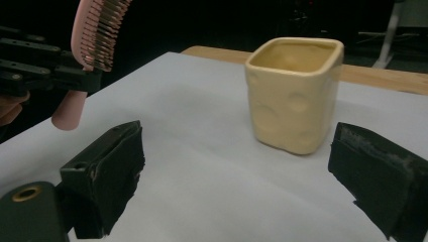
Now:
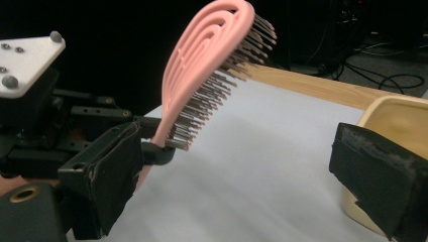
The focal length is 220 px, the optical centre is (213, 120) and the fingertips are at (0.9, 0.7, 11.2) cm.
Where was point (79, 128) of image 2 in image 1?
[7, 56]
